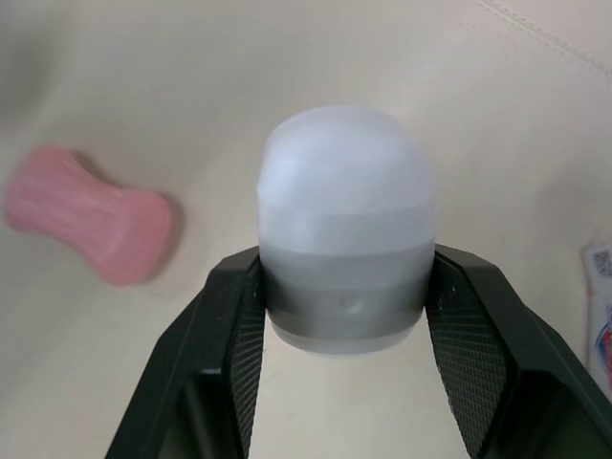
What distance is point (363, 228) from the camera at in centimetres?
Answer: about 7.6 centimetres
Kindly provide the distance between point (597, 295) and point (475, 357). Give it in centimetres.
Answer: about 8.6 centimetres
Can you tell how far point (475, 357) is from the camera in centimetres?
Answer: about 6.7 centimetres
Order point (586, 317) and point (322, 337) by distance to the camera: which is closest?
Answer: point (322, 337)
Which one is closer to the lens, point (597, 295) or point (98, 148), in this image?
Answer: point (597, 295)
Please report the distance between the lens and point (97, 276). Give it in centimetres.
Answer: about 19.6 centimetres
